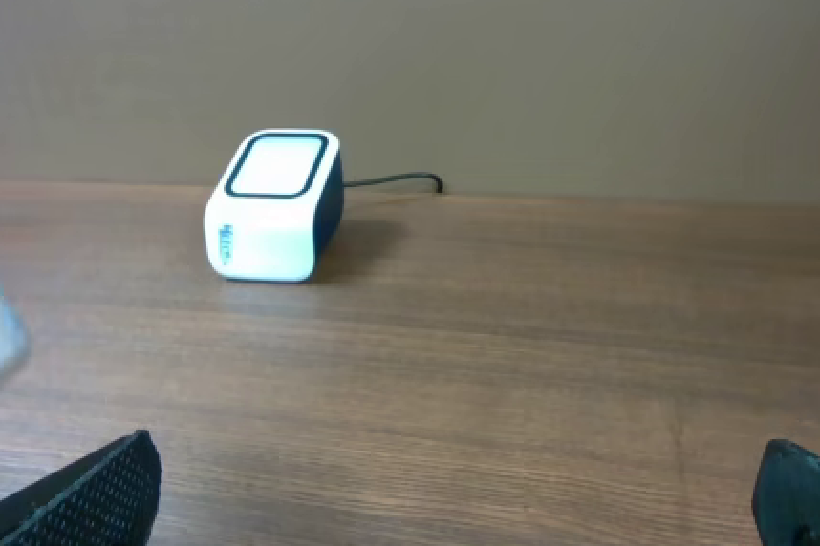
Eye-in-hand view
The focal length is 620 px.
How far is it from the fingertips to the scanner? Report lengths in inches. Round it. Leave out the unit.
16
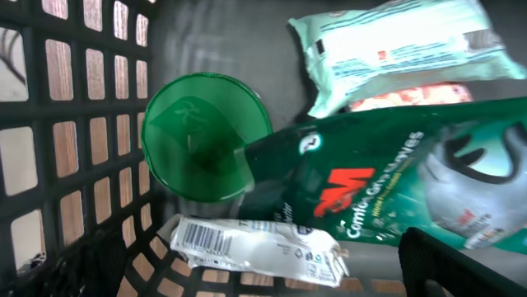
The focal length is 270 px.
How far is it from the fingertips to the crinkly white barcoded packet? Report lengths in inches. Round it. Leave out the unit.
3
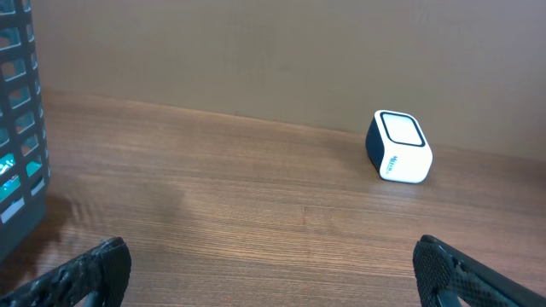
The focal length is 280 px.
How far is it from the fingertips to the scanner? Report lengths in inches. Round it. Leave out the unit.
17
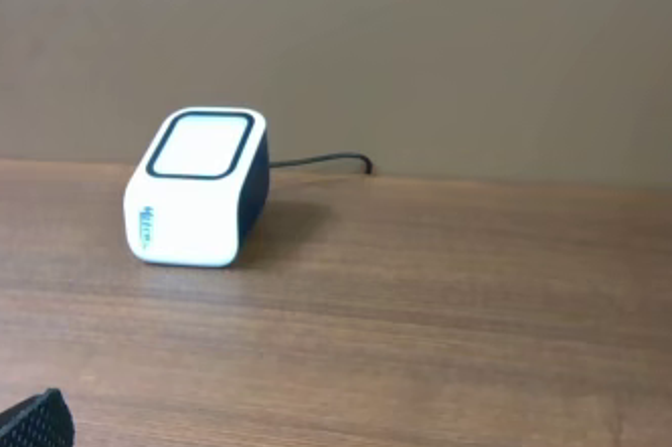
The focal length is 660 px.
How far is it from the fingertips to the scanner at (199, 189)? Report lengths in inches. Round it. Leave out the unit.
16
